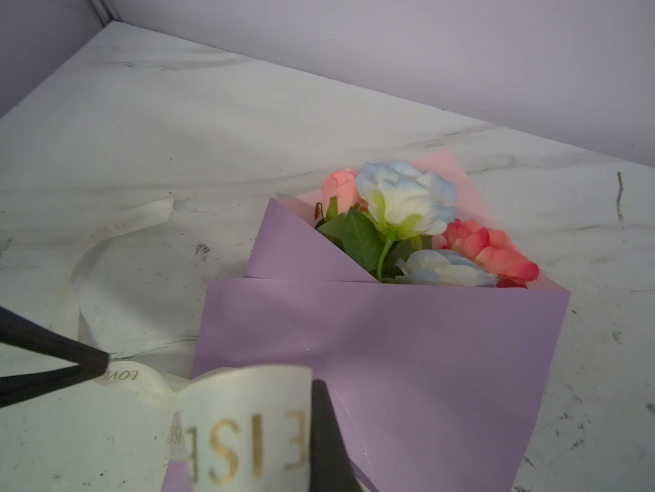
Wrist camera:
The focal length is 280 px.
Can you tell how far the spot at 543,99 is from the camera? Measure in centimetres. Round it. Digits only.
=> 37
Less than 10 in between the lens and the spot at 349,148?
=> No
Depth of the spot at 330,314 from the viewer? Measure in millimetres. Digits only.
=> 244
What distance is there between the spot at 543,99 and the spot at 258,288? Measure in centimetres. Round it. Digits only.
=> 41
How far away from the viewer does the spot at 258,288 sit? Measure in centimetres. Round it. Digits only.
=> 25
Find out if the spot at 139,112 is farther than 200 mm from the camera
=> Yes
